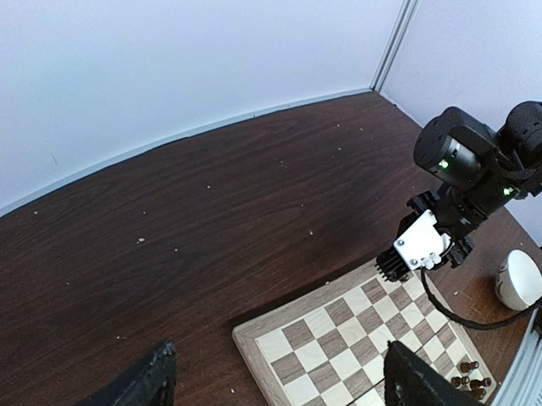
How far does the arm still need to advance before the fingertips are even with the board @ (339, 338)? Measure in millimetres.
Approx. 162 millimetres.
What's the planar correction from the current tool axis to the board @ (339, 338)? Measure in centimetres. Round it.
7 centimetres to the right and 18 centimetres down.
